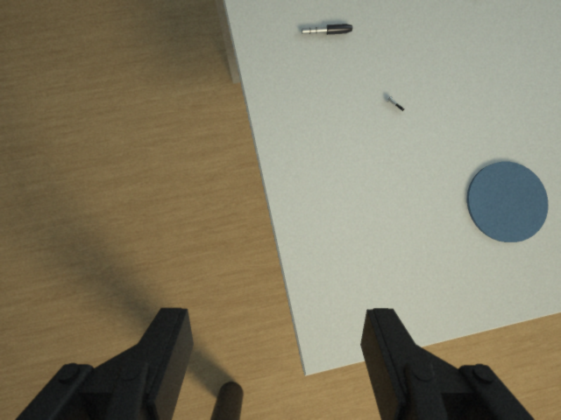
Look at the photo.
Q: How far is the spot at (546, 165) from where the picture was taken? Give it in m. Number only.
A: 0.365
Q: Need depth of the plug at (329, 29) from the camera. Give it in m. Number only.
A: 0.360
Q: Give an estimate of the distance between the spot at (188, 376) and the bolt at (394, 103). Give it in m. Number only.
A: 1.146
Q: Say the depth of the bolt at (394, 103). Give it in m. Number only.
A: 0.359
Q: What distance is the coaster at (507, 202) from the camera at? Give it in m. Number only.
A: 0.355
Q: depth of the spot at (188, 376)
Give it in m. Number only.
A: 1.120
Q: Depth of the spot at (238, 220) from the viewer? Give it in m. Number only.
A: 1.181
